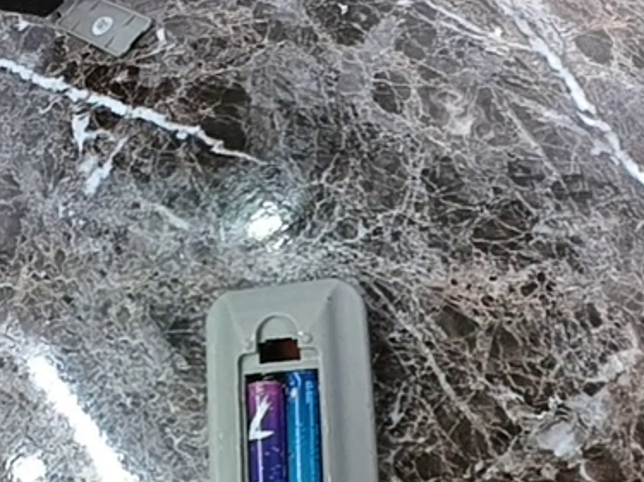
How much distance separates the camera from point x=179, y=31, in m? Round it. Approximately 0.25 m.
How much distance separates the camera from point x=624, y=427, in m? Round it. Approximately 0.16 m.
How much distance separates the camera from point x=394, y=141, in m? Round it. Approximately 0.21 m.
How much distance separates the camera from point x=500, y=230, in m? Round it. Approximately 0.19 m.
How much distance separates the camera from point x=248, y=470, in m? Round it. Approximately 0.15 m.
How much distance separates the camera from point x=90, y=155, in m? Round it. Approximately 0.23 m.
